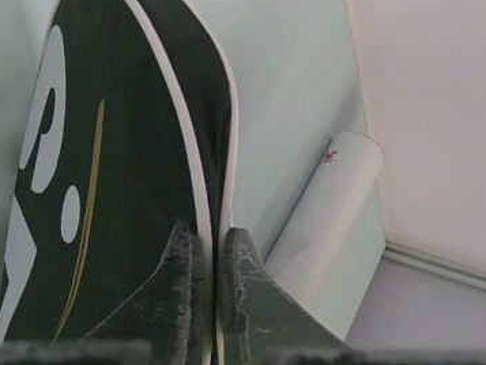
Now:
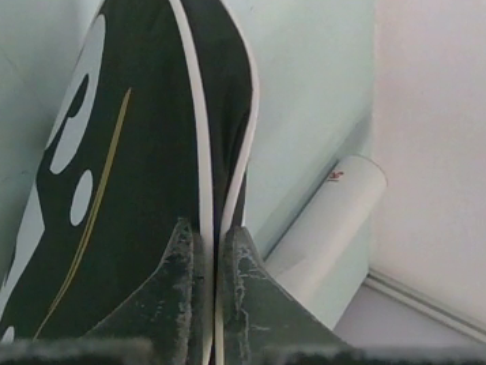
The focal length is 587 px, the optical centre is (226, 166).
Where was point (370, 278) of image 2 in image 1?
[389, 251]
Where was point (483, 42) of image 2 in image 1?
out of view
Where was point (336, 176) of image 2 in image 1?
[331, 156]
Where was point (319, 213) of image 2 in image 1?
[318, 195]
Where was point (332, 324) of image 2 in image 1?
[356, 305]
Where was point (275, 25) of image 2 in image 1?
[236, 14]
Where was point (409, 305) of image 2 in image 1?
[432, 272]
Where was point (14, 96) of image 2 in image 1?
out of view
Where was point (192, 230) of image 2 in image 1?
on the gripper
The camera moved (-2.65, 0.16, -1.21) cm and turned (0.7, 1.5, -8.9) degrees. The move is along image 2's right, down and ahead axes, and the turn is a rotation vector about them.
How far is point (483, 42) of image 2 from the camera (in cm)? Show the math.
In image 1: out of view, so can't triangulate
Depth ~ 62.1 cm
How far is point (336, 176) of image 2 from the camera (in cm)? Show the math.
In image 1: (331, 156)
Lens distortion: small
With the camera's turn undone = (331, 156) rotated by (-0.7, -1.5, 8.9) degrees = (315, 178)
Shift in x = 315 - 336 = -21 px
Pixels from centre = 315 - 226 = 89 px
Depth = (focal length * move right - pixels from centre * move ahead) / shift = (587 * (-2.65) - 89 * (-1.21)) / (-21) = (-1555.55 - (-107.69)) / (-21) = -1447.86 / (-21) = 68.9 cm
